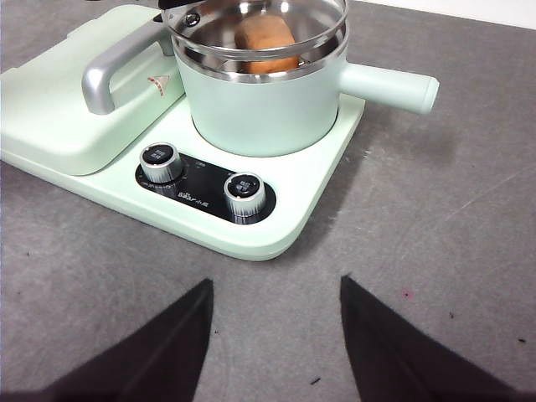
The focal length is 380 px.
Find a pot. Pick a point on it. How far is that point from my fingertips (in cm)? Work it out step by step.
Where the fingertips would meet: pixel (277, 290), depth ≈ 12.3 cm
Pot: pixel (270, 113), depth ≈ 31.6 cm
Forward = object depth - fingertip depth = 31.6 - 12.3 = 19.3 cm
Right of the fingertips ≈ -0.4 cm
Down from the fingertips ≈ -10.2 cm
Distance = √(forward² + right² + down²) = √(19.3² + (-0.4)² + (-10.2)²) = 21.8 cm
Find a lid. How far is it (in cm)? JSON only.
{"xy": [205, 25], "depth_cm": 35.2}
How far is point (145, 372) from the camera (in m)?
0.073
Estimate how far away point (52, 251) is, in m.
0.357
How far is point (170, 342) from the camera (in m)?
0.084
